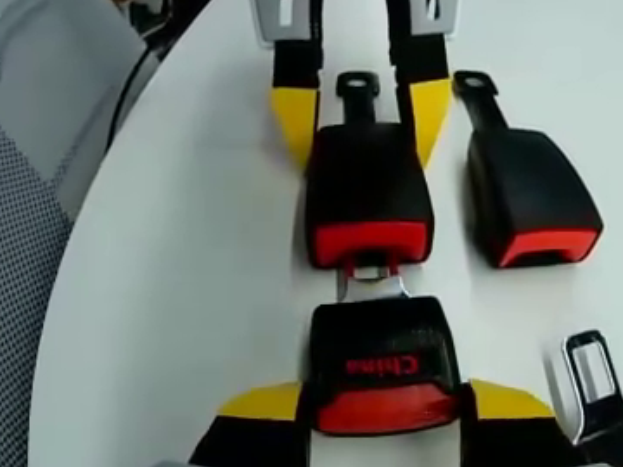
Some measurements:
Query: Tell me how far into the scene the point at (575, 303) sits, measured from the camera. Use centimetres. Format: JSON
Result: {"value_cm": 13.4}
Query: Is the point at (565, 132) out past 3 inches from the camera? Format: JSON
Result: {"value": true}
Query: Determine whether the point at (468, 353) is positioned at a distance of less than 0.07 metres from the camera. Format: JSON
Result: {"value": false}
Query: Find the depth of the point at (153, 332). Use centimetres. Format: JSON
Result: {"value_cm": 15.4}
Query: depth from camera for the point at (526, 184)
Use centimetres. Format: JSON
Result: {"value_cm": 13.8}
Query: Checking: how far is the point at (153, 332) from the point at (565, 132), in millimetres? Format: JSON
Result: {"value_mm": 268}
